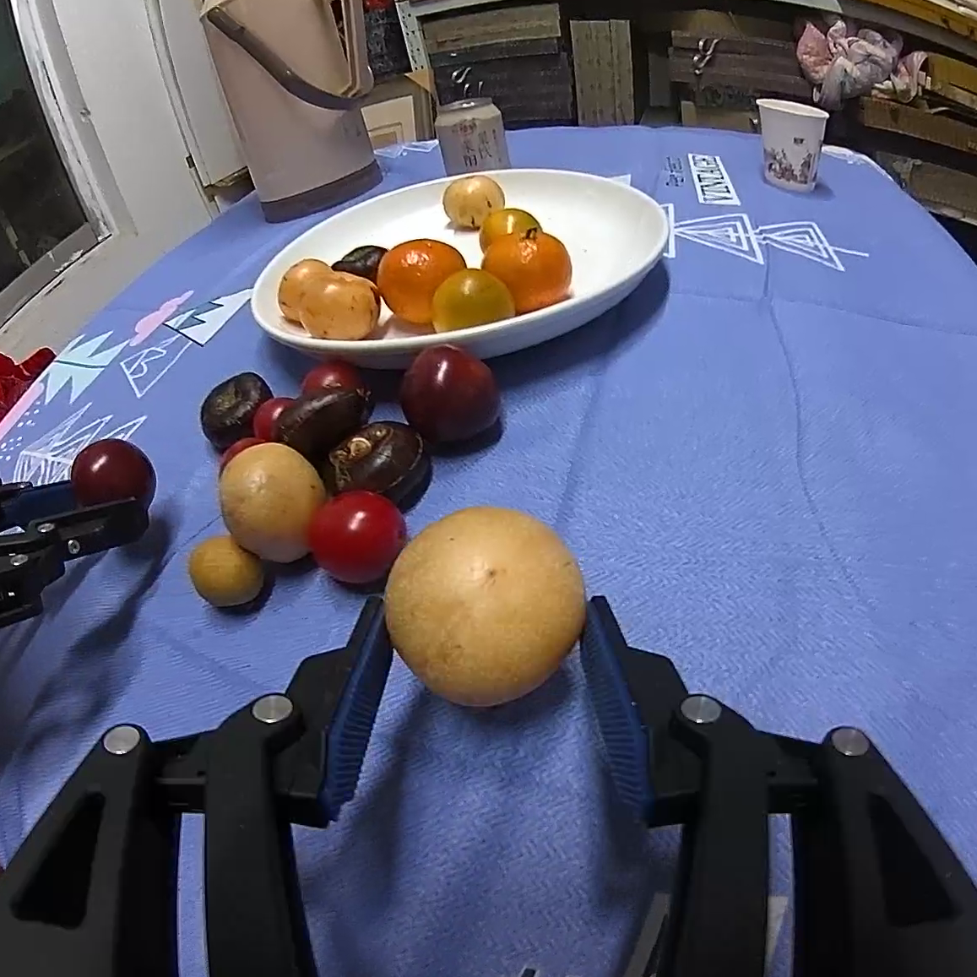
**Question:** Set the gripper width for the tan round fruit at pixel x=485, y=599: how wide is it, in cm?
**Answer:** roughly 4.3 centimeters

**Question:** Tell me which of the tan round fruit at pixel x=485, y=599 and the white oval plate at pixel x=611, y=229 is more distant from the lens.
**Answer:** the white oval plate

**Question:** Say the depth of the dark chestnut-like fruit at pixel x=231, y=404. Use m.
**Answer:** roughly 0.235 meters

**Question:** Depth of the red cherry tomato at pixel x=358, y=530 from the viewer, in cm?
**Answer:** roughly 16.1 centimeters

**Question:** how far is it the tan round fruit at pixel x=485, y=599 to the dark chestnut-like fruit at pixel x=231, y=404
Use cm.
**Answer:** roughly 19.4 centimeters

